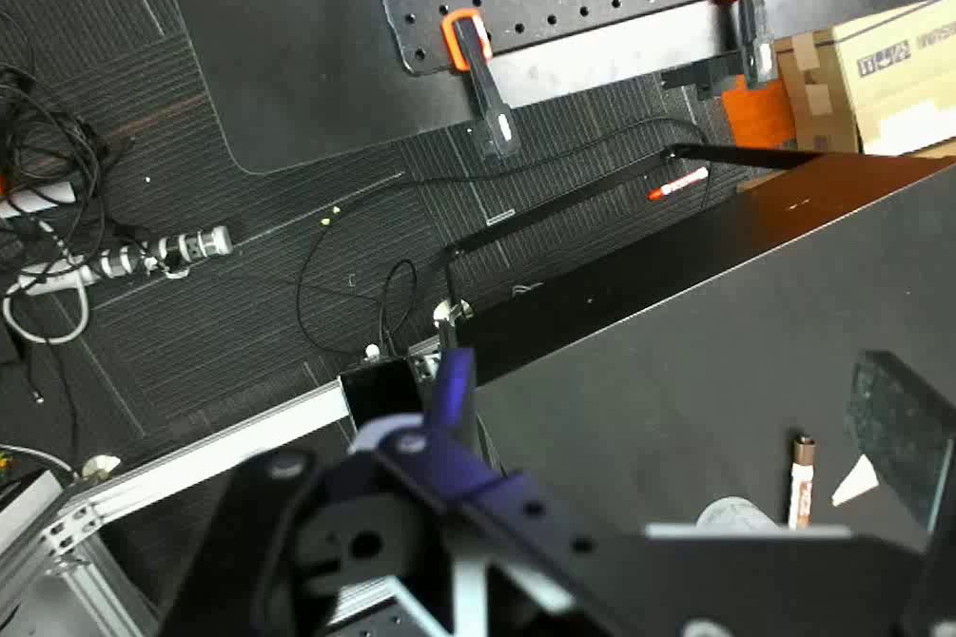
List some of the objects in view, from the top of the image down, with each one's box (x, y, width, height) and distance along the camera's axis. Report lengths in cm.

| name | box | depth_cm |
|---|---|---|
| orange black clamp | [441, 9, 79, 149] | 48.6 |
| brown marker | [788, 435, 27, 94] | 64.7 |

